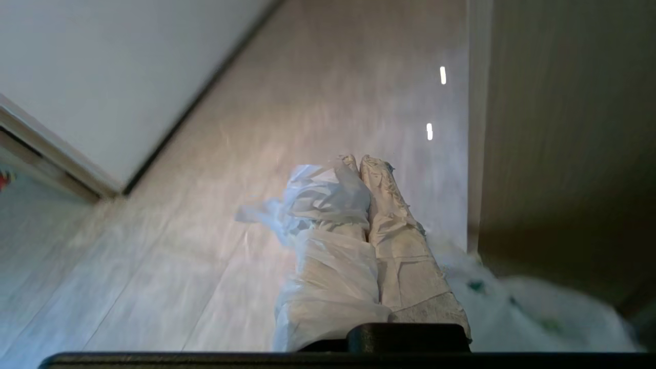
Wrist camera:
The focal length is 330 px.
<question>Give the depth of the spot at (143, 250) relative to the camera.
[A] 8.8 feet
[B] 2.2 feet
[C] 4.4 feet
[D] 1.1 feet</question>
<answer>C</answer>
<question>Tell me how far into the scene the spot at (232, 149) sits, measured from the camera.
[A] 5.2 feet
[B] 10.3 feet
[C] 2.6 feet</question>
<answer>A</answer>
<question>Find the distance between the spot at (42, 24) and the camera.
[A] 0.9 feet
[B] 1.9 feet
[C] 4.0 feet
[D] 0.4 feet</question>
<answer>C</answer>
